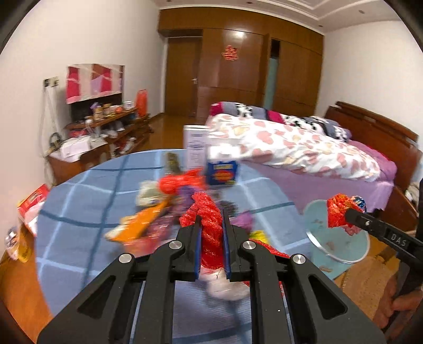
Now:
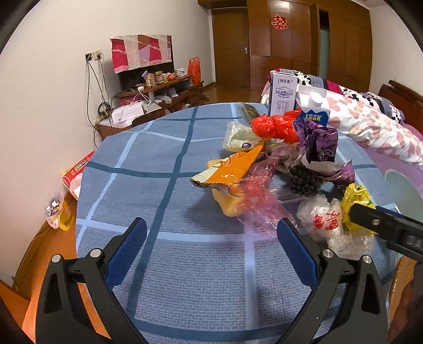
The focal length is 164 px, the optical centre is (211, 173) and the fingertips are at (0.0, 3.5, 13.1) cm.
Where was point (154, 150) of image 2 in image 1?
[88, 202]
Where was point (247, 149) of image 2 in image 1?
[155, 204]
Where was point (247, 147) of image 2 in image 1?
[156, 202]
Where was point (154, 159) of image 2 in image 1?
[88, 210]
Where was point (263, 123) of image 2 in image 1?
[166, 184]
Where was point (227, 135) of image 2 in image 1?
[139, 194]
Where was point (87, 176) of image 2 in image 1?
[40, 223]
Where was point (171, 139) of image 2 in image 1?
[101, 191]
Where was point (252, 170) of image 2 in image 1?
[152, 227]
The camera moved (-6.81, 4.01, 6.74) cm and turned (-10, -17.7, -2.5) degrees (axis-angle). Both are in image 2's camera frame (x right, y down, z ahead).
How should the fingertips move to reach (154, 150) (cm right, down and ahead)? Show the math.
Same point in image 1: (88, 202)
Lens distortion: too large to triangulate
Depth by eye: about 28.3 cm
Right of the camera: about -10.4 cm
Down from the camera: about -4.2 cm
From the fingertips = (right, down, depth) - fingertips = (-10.4, -4.2, 28.3) - (0.0, 3.5, 13.1) = (-10.4, -7.7, 15.2) cm
Between the fingers? no
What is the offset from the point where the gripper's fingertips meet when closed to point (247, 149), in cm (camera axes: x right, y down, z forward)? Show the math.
Same point in image 1: (155, 204)
Lens distortion: too large to triangulate
Depth by eye: about 23.5 cm
Right of the camera: about 5.2 cm
Down from the camera: about -3.7 cm
From the fingertips = (right, down, depth) - fingertips = (5.2, -3.7, 23.5) - (0.0, 3.5, 13.1) = (5.2, -7.2, 10.4) cm
Between the fingers? no
